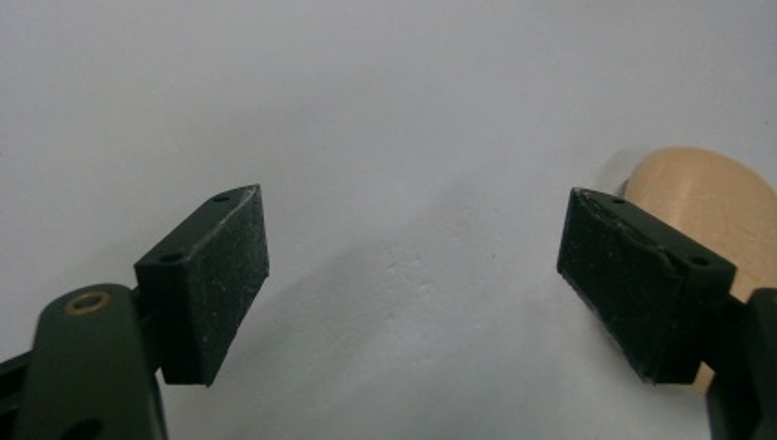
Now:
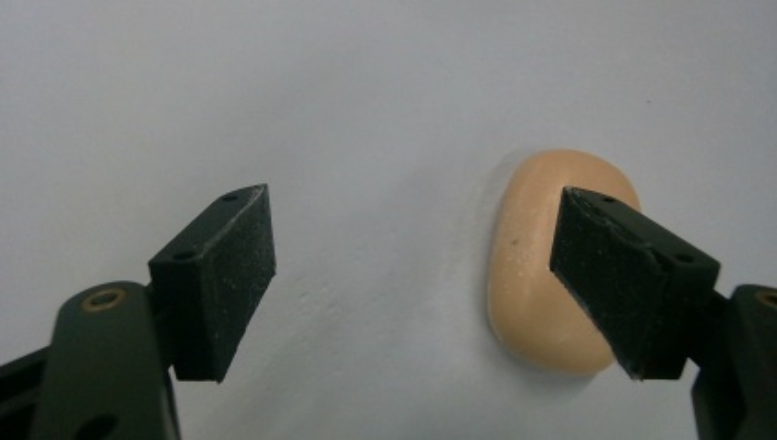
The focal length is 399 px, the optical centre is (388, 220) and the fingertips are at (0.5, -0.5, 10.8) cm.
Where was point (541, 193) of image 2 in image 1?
[668, 191]
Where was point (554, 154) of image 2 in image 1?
[676, 153]
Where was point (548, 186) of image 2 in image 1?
[676, 184]
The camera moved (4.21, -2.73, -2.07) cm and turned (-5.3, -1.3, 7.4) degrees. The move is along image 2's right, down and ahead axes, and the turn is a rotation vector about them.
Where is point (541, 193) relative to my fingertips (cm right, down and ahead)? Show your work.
Match in image 1: (668, 191)
Lens distortion: small
Corrected for the turn = (668, 191) rotated by (5.3, 1.3, -7.4) degrees = (677, 115)
Parallax in x = 677 − 541 = 136 px
Pixels from centre = 677 − 388 = 289 px
Depth = (focal length × move right − pixels from centre × move ahead) / parallax = (399 × 4.21 − 289 × (-2.07)) / 136 = (1679.79 − (-598.23)) / 136 = 2278.02 / 136 = 16.8 cm
Right of the camera = (x − centre x) × depth / focal length = (541 − 388) × 16.8 / 399 = 6.4 cm
Down from the camera = (y − centre y) × depth / focal length = (193 − 220) × 16.8 / 399 = -1.1 cm
From the fingertips = (right, down, depth) − fingertips = (6.4, -1.1, 16.8) − (0.5, -0.5, 10.8) = (5.9, -0.6, 6.0) cm
Between the fingers? no
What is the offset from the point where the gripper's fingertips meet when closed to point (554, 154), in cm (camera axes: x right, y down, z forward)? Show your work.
Match in image 1: (676, 153)
Lens distortion: small
Corrected for the turn = (676, 153) rotated by (5.3, 1.3, -7.4) degrees = (683, 74)
Parallax in x = 683 − 554 = 129 px
Pixels from centre = 683 − 388 = 295 px
Depth = (focal length × move right − pixels from centre × move ahead) / parallax = (399 × 4.21 − 295 × (-2.07)) / 129 = (1679.79 − (-610.65)) / 129 = 2290.44 / 129 = 17.8 cm
Right of the camera = (x − centre x) × depth / focal length = (554 − 388) × 17.8 / 399 = 7.4 cm
Down from the camera = (y − centre y) × depth / focal length = (154 − 220) × 17.8 / 399 = -2.9 cm
From the fingertips = (right, down, depth) − fingertips = (7.4, -2.9, 17.8) − (0.5, -0.5, 10.8) = (6.9, -2.4, 7.0) cm
Between the fingers? no
